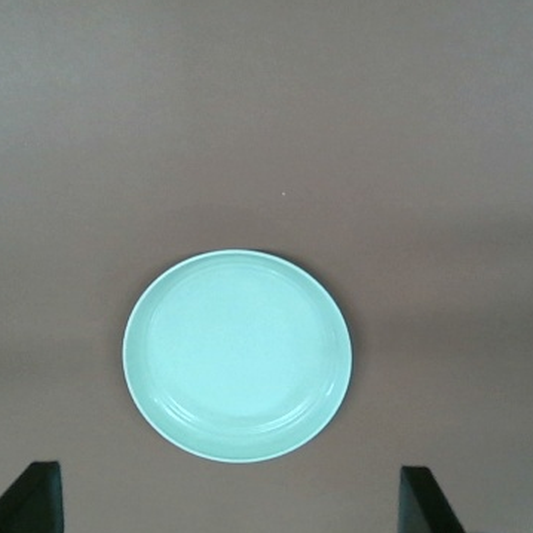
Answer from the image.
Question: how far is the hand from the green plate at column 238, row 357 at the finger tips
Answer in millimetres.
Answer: I estimate 357 mm.

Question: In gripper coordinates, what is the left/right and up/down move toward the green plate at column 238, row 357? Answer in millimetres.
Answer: The gripper should go 18 mm left and 60 mm down.

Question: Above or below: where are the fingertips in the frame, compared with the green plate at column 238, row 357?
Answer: The fingertips appear below the green plate at column 238, row 357 in the frame.

